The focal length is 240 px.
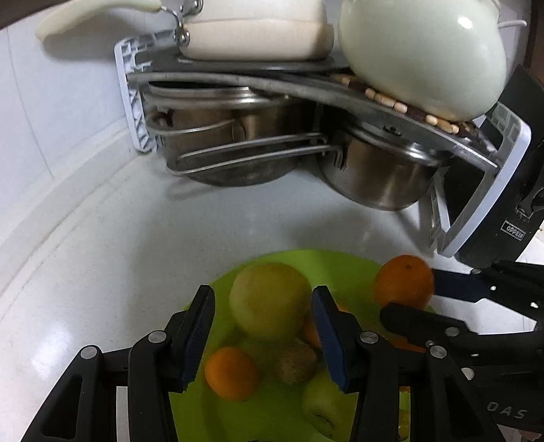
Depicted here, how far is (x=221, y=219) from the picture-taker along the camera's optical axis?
236 mm

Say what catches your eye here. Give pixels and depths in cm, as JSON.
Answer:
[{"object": "green apple", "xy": [325, 404], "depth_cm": 9.5}, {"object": "green plate", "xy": [258, 428], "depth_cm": 11.2}, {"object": "brown fruit", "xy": [296, 362], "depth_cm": 12.6}, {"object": "white bench", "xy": [107, 238], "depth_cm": 20.8}, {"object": "big yellow-green fruit", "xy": [270, 301], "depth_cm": 13.6}]

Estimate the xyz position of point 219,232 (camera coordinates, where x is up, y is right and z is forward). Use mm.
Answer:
(-11, -49, 225)

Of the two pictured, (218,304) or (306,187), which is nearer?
(218,304)

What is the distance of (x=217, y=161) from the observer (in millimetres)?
197

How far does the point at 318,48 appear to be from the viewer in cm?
18.5

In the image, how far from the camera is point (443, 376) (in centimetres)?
5.0

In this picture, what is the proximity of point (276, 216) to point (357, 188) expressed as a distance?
9.4cm

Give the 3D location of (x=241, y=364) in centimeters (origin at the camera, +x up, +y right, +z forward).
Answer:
(-8.1, -1.7, 12.0)

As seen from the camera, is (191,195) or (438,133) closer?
(438,133)

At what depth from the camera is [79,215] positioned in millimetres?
223

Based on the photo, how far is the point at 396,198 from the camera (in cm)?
24.7

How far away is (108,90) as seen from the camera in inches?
8.77

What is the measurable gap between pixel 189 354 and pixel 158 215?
0.189 m

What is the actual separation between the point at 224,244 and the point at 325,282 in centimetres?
9.4

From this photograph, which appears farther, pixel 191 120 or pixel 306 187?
pixel 306 187

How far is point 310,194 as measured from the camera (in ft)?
0.887

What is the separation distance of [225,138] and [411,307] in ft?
0.635
